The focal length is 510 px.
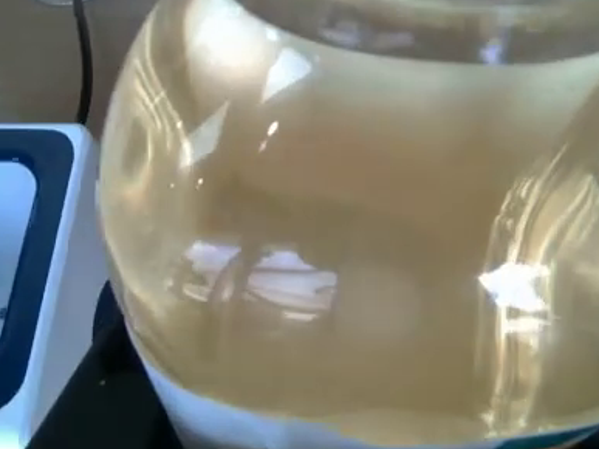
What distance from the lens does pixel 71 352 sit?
0.484 feet

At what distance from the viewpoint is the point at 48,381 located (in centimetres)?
13.8

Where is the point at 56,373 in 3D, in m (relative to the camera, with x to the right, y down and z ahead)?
(-0.070, 0.043, 0.141)

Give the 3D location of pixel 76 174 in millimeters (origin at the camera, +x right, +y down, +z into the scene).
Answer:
(-72, -16, 160)

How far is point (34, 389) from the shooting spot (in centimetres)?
13.4

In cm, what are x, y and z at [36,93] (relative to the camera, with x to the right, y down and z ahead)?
(-14.3, -7.1, 27.0)

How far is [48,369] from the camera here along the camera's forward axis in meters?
0.139

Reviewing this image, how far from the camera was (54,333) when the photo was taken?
0.467 feet

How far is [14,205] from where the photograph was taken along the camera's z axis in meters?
0.168

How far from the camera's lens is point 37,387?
0.441ft

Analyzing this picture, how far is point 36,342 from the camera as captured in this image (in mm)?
139

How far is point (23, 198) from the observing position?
16.8 centimetres
